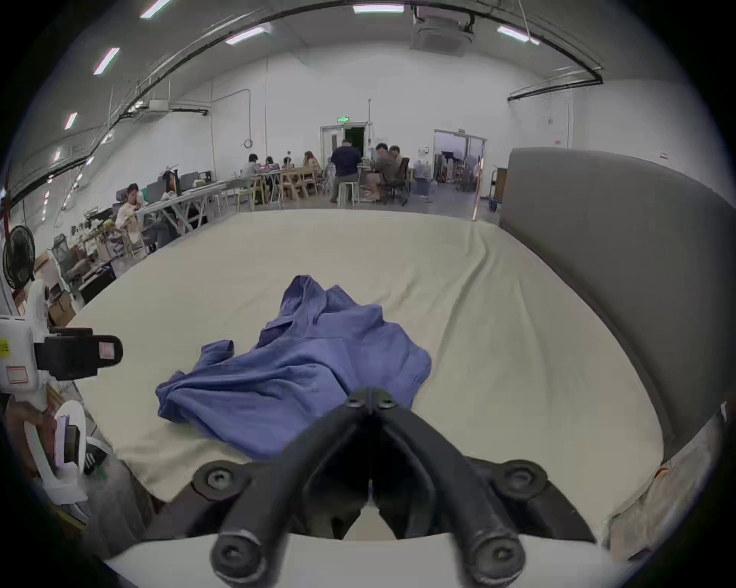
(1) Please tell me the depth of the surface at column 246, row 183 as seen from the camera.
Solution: 92.4 inches
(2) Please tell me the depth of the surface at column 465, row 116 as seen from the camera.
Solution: 189.6 inches
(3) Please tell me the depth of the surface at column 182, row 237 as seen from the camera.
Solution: 40.9 inches
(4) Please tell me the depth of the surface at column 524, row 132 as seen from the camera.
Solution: 181.8 inches
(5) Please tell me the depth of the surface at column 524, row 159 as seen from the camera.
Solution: 31.9 inches
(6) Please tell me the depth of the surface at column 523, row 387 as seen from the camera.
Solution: 11.0 inches
